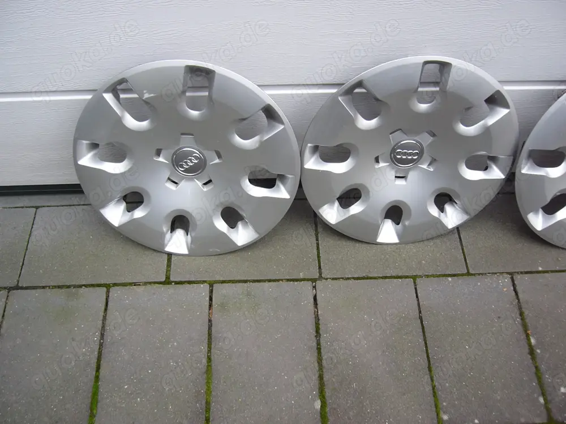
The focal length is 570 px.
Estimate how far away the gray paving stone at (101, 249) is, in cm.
122.1
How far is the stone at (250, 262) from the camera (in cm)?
122.8
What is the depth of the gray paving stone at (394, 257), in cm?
123.6
